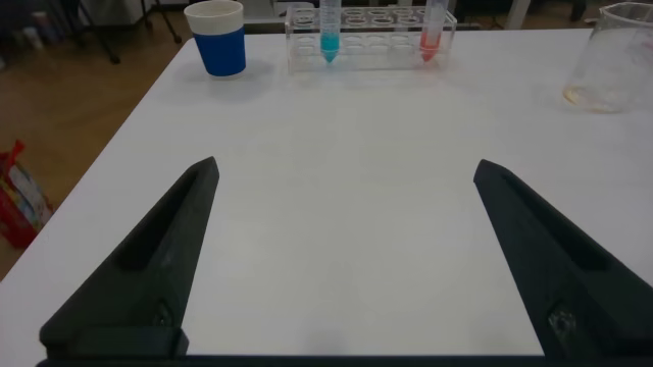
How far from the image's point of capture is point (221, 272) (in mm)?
254

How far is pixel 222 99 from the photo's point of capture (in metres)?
0.442

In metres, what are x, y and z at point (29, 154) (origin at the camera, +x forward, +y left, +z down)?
(1.533, 1.373, -0.132)

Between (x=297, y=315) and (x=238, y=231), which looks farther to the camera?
(x=238, y=231)

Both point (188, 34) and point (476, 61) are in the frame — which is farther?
point (188, 34)

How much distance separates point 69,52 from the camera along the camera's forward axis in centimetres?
240.3

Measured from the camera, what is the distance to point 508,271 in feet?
0.827

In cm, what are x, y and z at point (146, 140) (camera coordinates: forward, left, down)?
(37.8, 20.2, -4.9)

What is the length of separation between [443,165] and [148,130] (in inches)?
13.39

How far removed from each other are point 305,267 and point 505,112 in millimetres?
328

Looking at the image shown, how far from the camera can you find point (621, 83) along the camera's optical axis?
37.7 cm

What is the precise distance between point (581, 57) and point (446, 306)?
377 mm

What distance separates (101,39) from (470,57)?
2.546m

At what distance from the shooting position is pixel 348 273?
0.828 feet

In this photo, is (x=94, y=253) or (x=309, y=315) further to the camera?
(x=94, y=253)

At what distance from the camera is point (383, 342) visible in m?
0.216

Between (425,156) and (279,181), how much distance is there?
15.8 centimetres

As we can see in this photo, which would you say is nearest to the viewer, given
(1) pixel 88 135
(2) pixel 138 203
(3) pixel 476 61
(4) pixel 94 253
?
(4) pixel 94 253

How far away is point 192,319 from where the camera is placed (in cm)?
22.9

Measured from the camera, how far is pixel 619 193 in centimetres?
30.9

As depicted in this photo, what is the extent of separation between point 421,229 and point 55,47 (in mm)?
3238

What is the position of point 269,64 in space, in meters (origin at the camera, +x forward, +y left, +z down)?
(0.517, 0.080, -0.185)

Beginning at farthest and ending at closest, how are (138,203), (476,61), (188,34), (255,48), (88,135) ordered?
(188,34) > (88,135) > (255,48) > (476,61) > (138,203)
